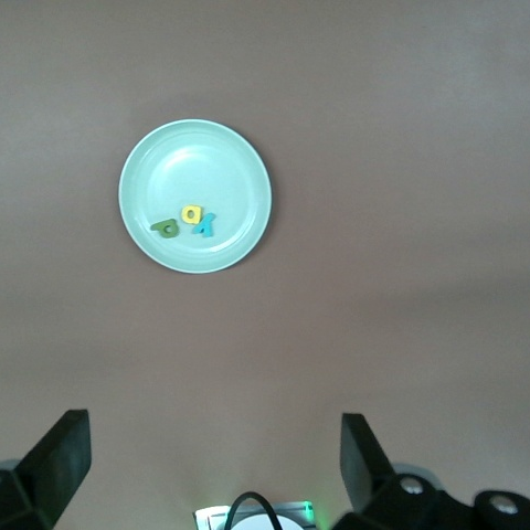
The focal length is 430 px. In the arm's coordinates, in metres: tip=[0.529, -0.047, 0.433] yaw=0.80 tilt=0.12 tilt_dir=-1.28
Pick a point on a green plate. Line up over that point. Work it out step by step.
Green plate: at (190, 148)
Going straight down, the gripper lands at: (255, 243)
Offset right in the image ≈ -0.083 m
Offset up in the image ≈ 0.123 m
Image right, in the arm's axes = (cos(yaw), sin(yaw)) = (cos(0.80), sin(0.80)) = (0.697, 0.717)
Image up, in the arm's axes = (-sin(yaw), cos(yaw)) = (-0.717, 0.697)
Move = offset right × image right + offset up × image up = -0.083 × (0.697, 0.717) + 0.123 × (-0.717, 0.697) = (-0.146, 0.026) m
Goal = tip + move = (0.529, -0.047) + (-0.146, 0.026) = (0.383, -0.021) m
Length of the move = √((-0.146)² + 0.026²) = 0.148 m
Already lined up (within 0.02 m)? 0.148 ≥ 0.02, so no
